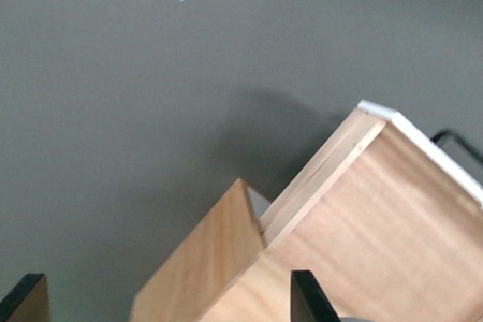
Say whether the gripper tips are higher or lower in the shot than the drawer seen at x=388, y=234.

Lower

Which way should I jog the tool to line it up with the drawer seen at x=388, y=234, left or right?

Right

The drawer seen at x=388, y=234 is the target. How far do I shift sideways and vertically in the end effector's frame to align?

Right: 24.1 centimetres and down: 8.0 centimetres

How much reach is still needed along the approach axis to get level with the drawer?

33.3 centimetres

